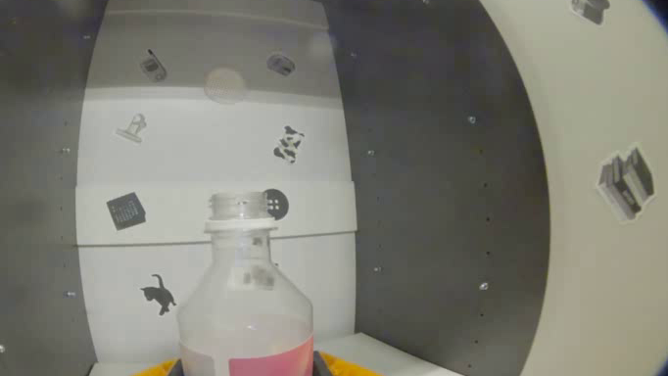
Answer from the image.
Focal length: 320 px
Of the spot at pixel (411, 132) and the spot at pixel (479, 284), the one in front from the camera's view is the spot at pixel (479, 284).
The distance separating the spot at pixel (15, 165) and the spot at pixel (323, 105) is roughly 42 centimetres.
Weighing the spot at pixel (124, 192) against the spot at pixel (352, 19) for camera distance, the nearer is the spot at pixel (124, 192).
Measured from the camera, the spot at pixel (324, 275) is 42 centimetres away.
